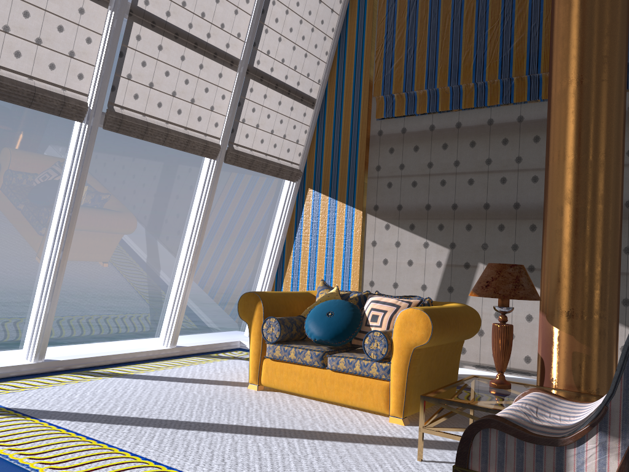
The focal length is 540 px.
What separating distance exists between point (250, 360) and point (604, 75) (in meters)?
3.40

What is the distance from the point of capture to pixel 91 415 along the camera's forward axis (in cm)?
357

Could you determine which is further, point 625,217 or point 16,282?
point 16,282

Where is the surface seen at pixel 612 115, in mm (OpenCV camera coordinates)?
(1889, -834, 3594)

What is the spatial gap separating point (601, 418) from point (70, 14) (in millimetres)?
4463

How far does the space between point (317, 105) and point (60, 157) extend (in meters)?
22.1

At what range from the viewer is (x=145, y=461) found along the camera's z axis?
2.81 metres

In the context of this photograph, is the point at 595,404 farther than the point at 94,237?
No

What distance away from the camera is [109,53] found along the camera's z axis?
4544mm

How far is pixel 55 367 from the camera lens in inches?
192

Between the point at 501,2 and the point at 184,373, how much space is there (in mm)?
4903

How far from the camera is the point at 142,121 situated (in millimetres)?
4978

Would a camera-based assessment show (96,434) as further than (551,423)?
Yes

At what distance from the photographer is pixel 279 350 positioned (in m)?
4.42

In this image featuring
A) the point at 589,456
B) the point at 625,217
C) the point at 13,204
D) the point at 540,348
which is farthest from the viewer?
the point at 13,204

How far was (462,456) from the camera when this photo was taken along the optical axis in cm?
211

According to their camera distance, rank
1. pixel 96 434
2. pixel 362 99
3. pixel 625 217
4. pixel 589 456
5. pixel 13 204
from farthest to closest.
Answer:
pixel 13 204 → pixel 362 99 → pixel 625 217 → pixel 96 434 → pixel 589 456

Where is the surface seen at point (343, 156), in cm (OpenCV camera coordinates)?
(22, -106, 675)

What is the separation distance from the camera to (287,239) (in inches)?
281

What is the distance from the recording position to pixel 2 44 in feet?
12.9

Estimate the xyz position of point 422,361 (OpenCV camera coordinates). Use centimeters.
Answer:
(69, 85, 391)

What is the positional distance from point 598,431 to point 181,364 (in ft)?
14.4

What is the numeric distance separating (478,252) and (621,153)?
7.45 ft
